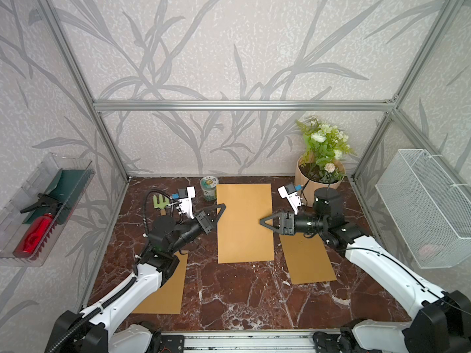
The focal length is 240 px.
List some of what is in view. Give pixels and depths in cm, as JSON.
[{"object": "green dustpan scoop", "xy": [66, 185], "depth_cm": 76.7}, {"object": "aluminium front rail", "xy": [286, 347], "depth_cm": 76.4}, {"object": "aluminium frame back bar", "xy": [248, 104], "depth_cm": 97.0}, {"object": "small labelled tin can", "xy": [209, 184], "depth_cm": 108.6}, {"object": "green artificial plant", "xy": [325, 147], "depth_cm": 92.6}]
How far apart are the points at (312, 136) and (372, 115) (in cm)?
29.9
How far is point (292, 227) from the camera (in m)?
0.654
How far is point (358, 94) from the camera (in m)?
0.953
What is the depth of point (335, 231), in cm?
59.0
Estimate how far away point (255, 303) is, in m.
0.841
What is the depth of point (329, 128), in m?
0.952
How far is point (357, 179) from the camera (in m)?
1.254
